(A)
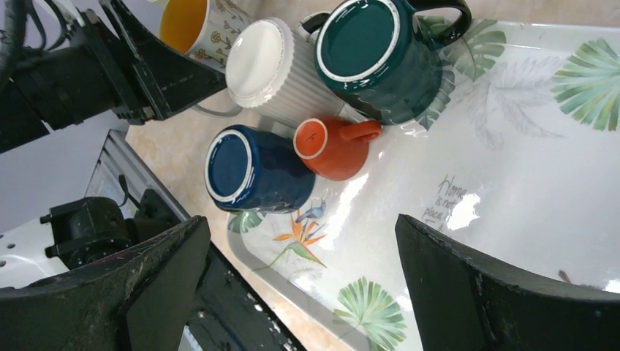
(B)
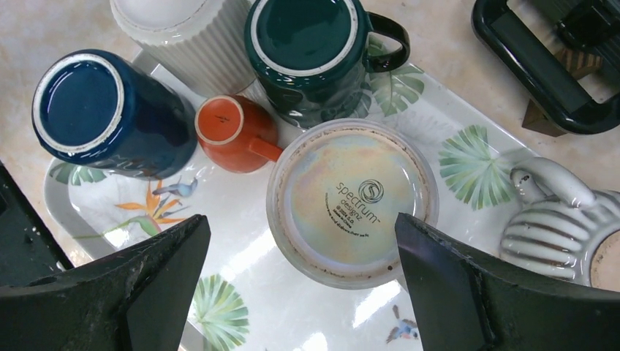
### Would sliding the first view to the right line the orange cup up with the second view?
No

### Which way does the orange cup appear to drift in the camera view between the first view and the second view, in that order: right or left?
Left

